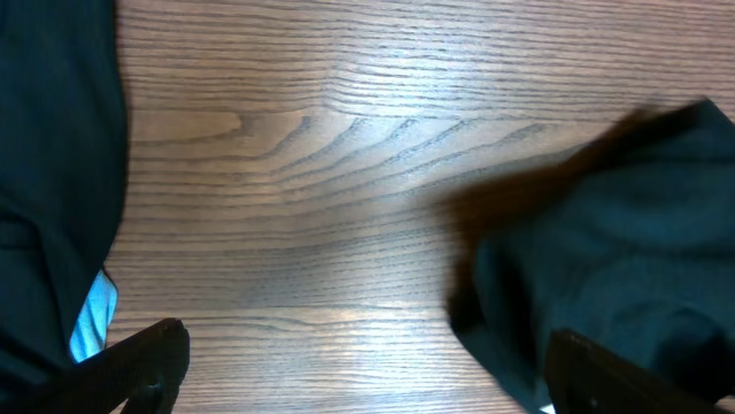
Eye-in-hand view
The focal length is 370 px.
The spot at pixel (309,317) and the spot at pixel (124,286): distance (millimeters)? 115 mm
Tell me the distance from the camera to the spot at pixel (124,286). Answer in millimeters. 226 mm
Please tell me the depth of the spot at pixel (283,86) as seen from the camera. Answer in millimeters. 212 mm
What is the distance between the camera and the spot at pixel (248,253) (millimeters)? 232 mm
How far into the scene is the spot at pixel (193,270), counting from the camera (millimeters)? 230 mm
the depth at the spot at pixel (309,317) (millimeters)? 247 mm
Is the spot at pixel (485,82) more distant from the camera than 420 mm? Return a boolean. False
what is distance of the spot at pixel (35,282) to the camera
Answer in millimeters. 193 mm
